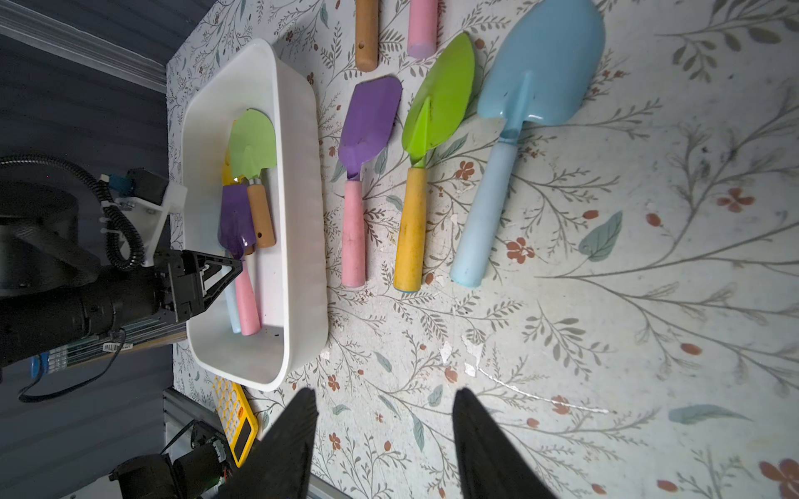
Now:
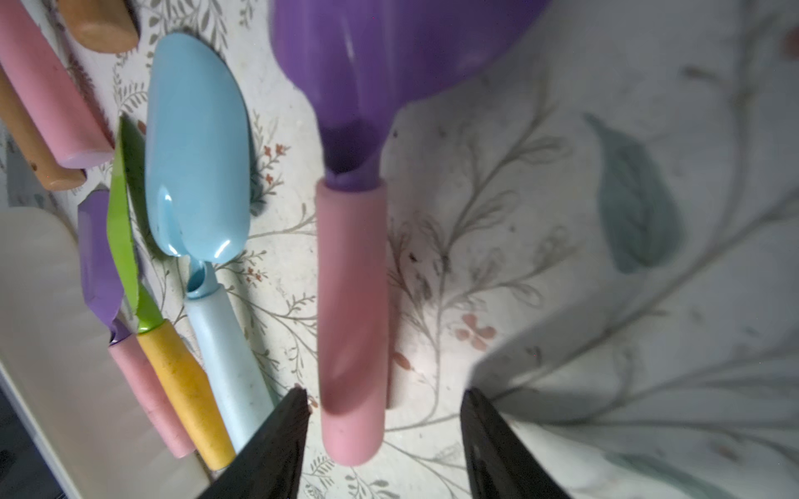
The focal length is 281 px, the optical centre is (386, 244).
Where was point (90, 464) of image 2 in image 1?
[296, 256]
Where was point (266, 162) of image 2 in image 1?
[600, 80]
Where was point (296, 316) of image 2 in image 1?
[558, 185]
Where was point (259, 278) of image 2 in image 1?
[533, 155]
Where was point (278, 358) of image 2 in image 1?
[511, 217]
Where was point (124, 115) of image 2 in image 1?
[464, 33]
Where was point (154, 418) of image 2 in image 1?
[350, 246]
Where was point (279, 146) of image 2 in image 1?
[619, 72]
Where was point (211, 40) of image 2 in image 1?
[598, 5]
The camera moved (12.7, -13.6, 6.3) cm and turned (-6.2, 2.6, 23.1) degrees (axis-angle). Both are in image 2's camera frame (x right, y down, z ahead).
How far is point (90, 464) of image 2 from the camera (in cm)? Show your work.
Same point in image 1: (296, 256)
Lens distortion: small, but non-square pixels can throw off triangulation
Depth ≈ 21.1 cm
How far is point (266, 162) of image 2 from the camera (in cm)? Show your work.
Same point in image 1: (600, 80)
Lens distortion: small, but non-square pixels can throw off triangulation
Depth ≈ 11.4 cm
